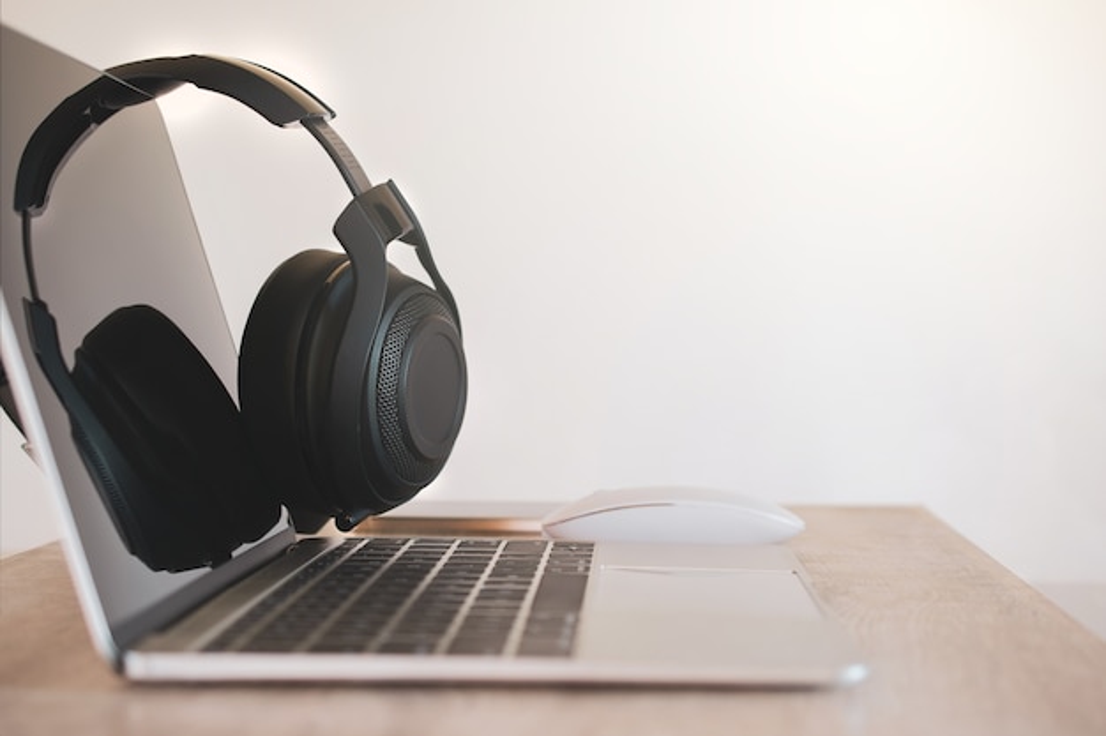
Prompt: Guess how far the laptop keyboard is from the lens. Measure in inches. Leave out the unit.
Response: 19.5

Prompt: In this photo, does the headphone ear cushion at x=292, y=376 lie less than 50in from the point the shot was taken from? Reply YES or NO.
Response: YES

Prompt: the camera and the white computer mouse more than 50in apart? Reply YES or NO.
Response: NO

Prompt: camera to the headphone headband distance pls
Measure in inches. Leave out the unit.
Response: 22.1

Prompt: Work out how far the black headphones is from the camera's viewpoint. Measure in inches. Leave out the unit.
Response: 21.6

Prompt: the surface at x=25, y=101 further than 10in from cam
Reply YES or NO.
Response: YES

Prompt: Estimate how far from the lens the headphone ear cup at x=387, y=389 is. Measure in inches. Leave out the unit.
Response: 21.4

